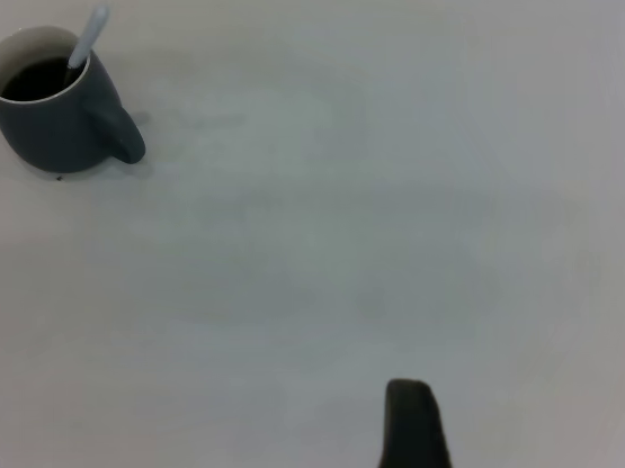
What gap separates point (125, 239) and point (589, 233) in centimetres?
36.3

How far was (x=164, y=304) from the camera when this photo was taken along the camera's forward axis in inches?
20.01

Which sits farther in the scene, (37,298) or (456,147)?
(456,147)

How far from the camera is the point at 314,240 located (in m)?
0.537

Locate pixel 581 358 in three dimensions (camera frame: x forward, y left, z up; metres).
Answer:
(0.494, -0.190, -0.088)

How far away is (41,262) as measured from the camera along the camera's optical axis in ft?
1.719

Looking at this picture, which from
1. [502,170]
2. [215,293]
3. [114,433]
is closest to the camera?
[114,433]

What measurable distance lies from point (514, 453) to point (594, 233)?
7.46 inches

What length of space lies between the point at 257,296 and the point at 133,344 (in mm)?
96

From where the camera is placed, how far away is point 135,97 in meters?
0.605

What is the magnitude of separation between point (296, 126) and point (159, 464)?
296mm

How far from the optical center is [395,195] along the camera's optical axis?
0.559 m

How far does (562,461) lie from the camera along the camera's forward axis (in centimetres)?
45.8

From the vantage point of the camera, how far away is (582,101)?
0.609 m

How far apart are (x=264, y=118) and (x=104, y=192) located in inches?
5.89

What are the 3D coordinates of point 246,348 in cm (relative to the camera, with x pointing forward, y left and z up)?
(49.2, 4.8, -8.3)

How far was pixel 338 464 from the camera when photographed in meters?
0.454

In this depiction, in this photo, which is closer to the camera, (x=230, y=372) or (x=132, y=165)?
(x=230, y=372)

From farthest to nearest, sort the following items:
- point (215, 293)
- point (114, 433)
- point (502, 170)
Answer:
point (502, 170) > point (215, 293) > point (114, 433)

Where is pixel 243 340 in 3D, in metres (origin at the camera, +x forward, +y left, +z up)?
(0.495, 0.050, -0.077)

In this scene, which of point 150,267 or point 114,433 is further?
point 150,267

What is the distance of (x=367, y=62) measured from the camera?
630mm

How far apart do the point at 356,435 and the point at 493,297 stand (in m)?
0.148
